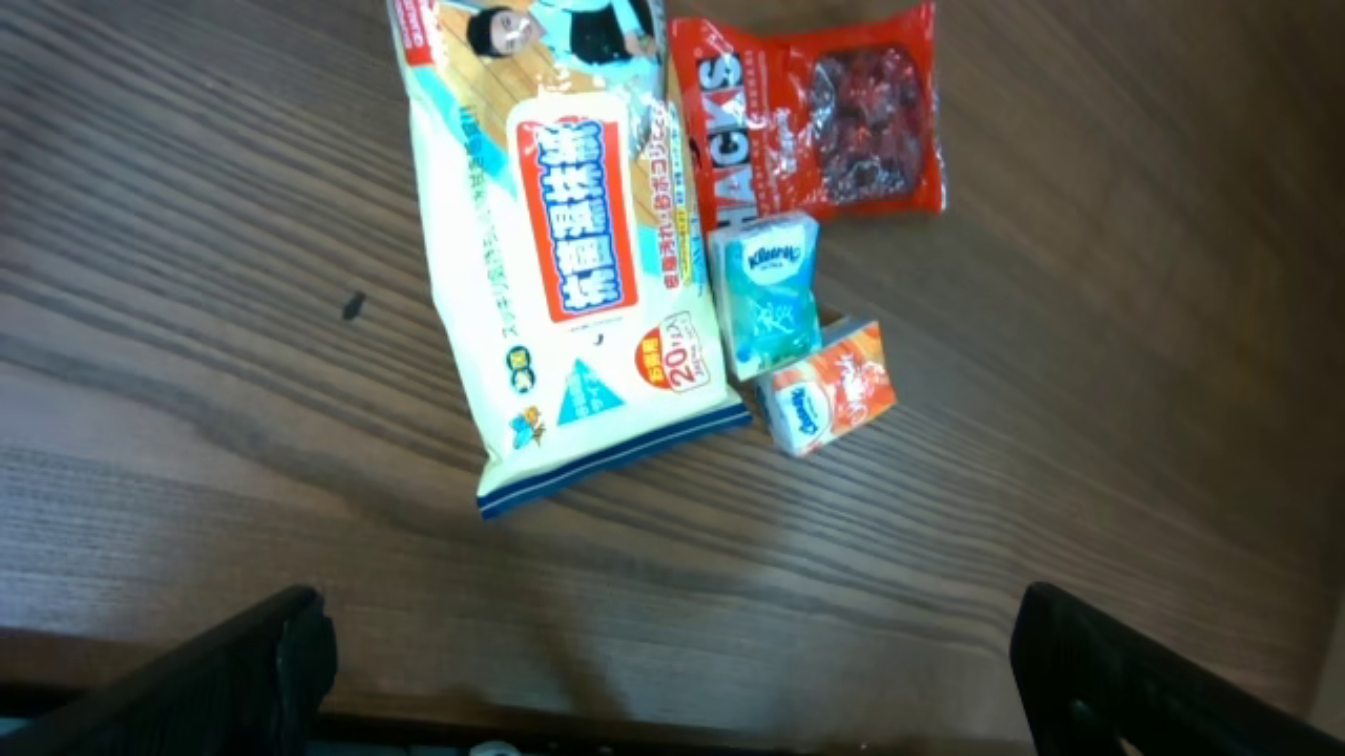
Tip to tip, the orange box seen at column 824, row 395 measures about 0.07 m.
